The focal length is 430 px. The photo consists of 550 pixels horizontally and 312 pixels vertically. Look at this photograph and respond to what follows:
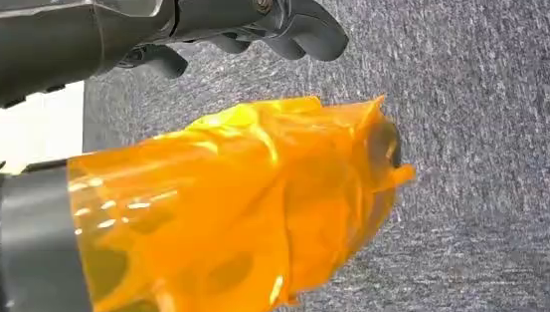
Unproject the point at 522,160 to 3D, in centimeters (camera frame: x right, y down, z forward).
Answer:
(31.5, 0.6, 56.8)

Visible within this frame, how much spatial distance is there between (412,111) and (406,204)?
0.465 ft

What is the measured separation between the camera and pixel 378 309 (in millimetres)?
668

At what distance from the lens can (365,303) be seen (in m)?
0.68

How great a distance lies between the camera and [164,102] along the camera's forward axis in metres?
1.05

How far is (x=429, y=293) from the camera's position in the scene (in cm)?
62.3

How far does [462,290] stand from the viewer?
23.52 inches

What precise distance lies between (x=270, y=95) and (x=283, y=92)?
0.03m

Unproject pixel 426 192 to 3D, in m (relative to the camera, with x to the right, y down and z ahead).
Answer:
(0.219, 0.054, 0.641)

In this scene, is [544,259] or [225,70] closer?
[544,259]

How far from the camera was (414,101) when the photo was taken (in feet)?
2.18

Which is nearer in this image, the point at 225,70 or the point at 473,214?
the point at 473,214

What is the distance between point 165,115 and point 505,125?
0.73 metres

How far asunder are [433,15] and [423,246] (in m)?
0.34

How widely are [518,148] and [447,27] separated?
0.656 feet

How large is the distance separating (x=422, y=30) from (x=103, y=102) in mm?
922

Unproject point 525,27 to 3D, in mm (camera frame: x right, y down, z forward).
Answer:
(324, -167, 579)

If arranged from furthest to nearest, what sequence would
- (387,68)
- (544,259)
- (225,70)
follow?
1. (225,70)
2. (387,68)
3. (544,259)

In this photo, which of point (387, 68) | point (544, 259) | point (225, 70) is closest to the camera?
point (544, 259)

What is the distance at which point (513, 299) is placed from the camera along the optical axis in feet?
1.84

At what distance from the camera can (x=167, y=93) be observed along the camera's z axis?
104.1 centimetres

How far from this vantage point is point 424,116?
651 mm

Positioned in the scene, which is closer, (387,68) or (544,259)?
(544,259)
